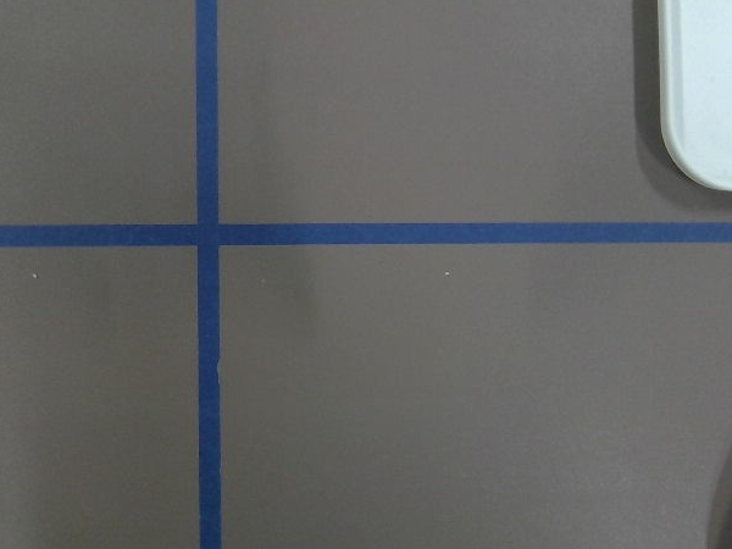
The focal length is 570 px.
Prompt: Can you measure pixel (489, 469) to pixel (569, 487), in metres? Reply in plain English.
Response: In the real scene, pixel (489, 469) and pixel (569, 487) are separated by 0.040 metres, point to point.

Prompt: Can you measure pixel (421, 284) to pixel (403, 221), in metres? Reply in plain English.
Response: In the real scene, pixel (421, 284) and pixel (403, 221) are separated by 0.032 metres, point to point.

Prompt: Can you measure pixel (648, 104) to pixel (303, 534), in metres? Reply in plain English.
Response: In the real scene, pixel (648, 104) and pixel (303, 534) are separated by 0.266 metres, point to point.

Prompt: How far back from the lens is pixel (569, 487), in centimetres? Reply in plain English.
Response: From where the picture was taken, pixel (569, 487) is about 27.2 centimetres away.

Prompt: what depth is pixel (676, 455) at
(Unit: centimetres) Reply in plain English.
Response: Measured from the camera, pixel (676, 455) is 27.4 centimetres away.

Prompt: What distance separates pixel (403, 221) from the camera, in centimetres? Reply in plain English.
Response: From the lens, pixel (403, 221) is about 27.1 centimetres away.

